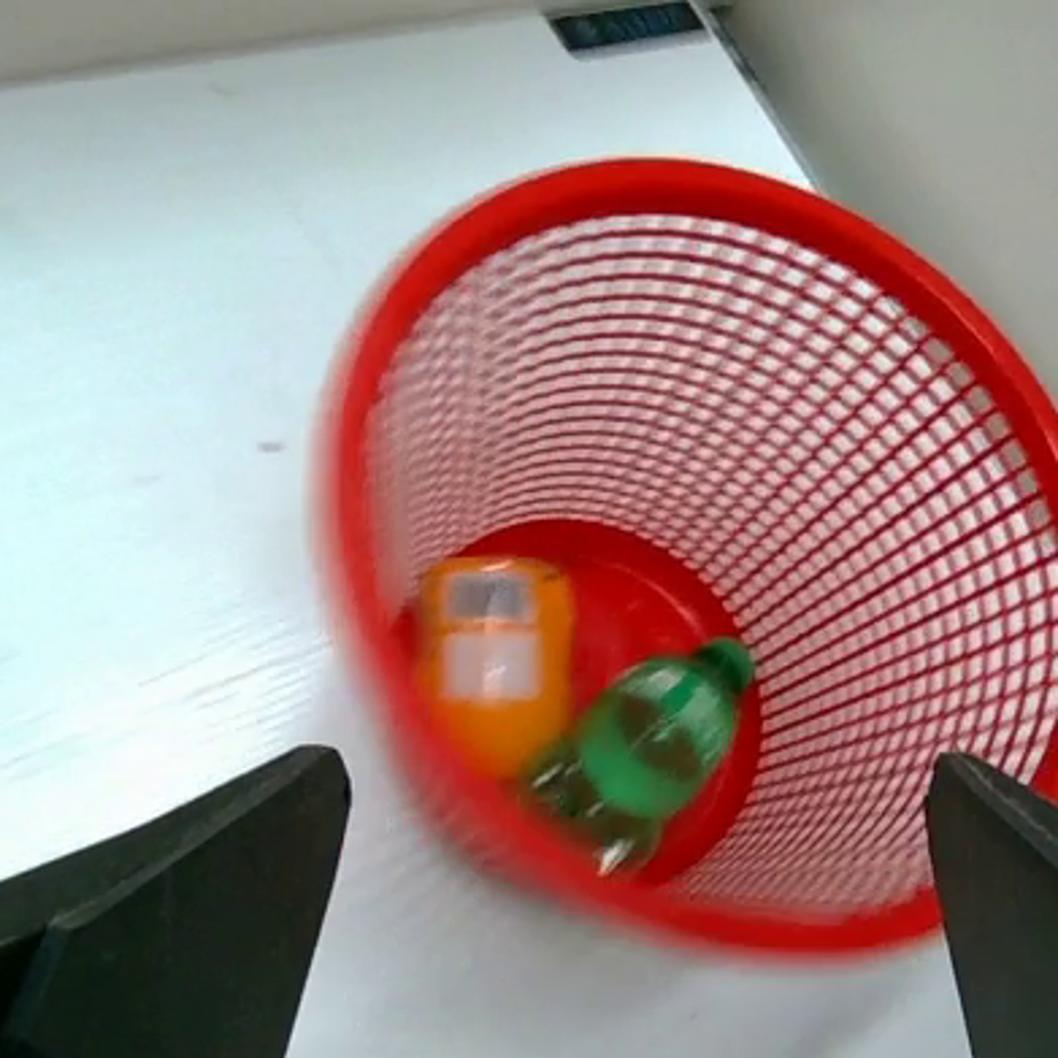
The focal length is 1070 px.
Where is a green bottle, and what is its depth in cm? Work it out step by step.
Pixel: (650, 740)
Opposite edges: (600, 695), (704, 786)
Apparent span = √((704 - 600)² + (786 - 695)²) = 138 px
Actual span ≈ 5.6 cm
Distance from the camera = focal length × actual span / apparent span = 1070 × 5.6 / 138 = 43.4 cm
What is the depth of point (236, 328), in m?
0.495
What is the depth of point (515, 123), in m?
0.593
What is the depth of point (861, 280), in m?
0.419
